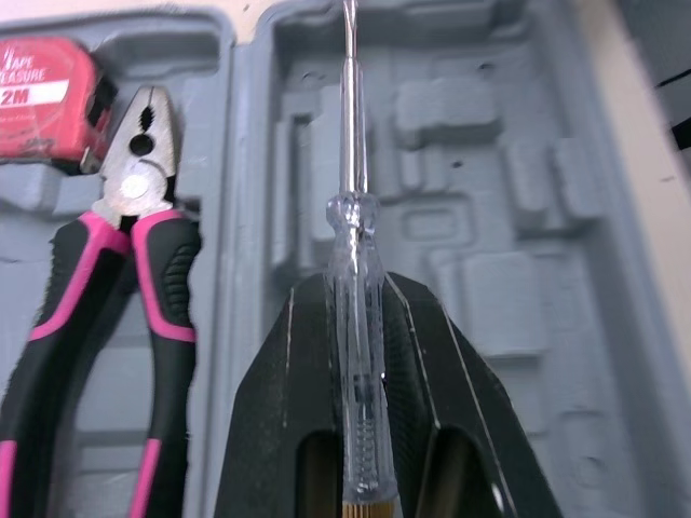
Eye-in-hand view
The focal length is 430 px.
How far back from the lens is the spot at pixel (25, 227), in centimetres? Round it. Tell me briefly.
The spot at pixel (25, 227) sits 16 cm from the camera.
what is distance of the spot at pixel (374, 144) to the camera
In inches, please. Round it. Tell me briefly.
The spot at pixel (374, 144) has a depth from the camera of 6 in.
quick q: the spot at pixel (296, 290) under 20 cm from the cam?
Yes.
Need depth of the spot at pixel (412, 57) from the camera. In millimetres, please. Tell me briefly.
Looking through the camera, the spot at pixel (412, 57) is about 165 mm away.
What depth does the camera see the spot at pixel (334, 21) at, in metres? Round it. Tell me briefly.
The spot at pixel (334, 21) lies at roughly 0.17 m from the camera.
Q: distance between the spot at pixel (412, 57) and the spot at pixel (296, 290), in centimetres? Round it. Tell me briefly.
From the spot at pixel (412, 57) to the spot at pixel (296, 290) it is 12 cm.
